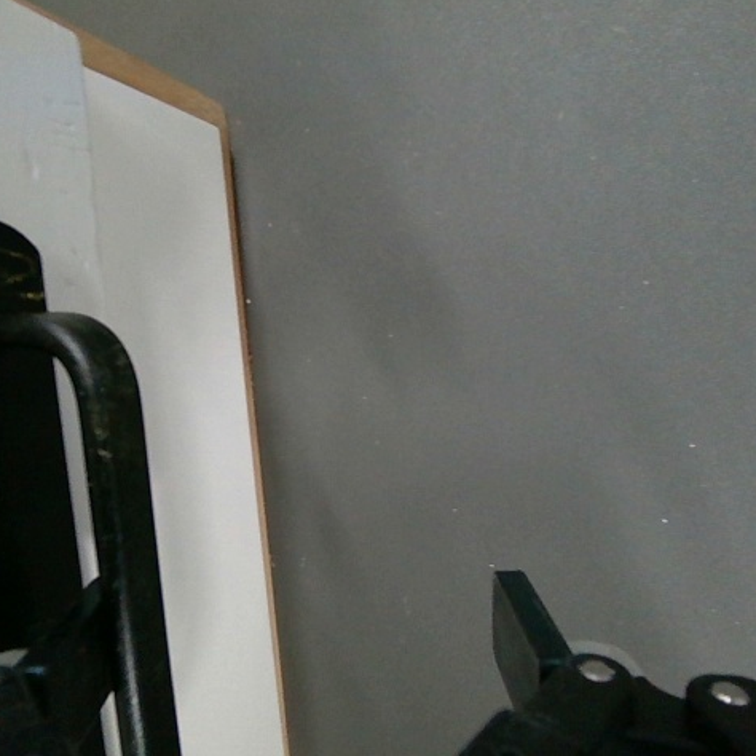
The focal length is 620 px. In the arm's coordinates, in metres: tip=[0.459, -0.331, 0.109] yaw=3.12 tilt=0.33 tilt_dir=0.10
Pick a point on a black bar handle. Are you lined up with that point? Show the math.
Black bar handle: pixel (110, 469)
Going straight down, the gripper lands at: (417, 485)
Offset right in the picture ≈ -0.021 m
Offset up in the picture ≈ 0.052 m
Picture right, in the arm's axes = (cos(yaw), sin(yaw)) = (cos(3.12), sin(3.12)) = (-1.000, 0.022)
Picture up, in the arm's axes = (-sin(yaw), cos(yaw)) = (-0.022, -1.000)
Move = offset right * picture right + offset up * picture up = -0.021 * (-1.000, 0.022) + 0.052 * (-0.022, -1.000) = (0.020, -0.052) m
New position = tip + move = (0.459, -0.331) + (0.020, -0.052) = (0.479, -0.383) m
Distance to move = sqrt(0.020^2 + (-0.052)^2) = 0.056 m
Lined up (within 0.02 m)? 0.056 >= 0.02, so no
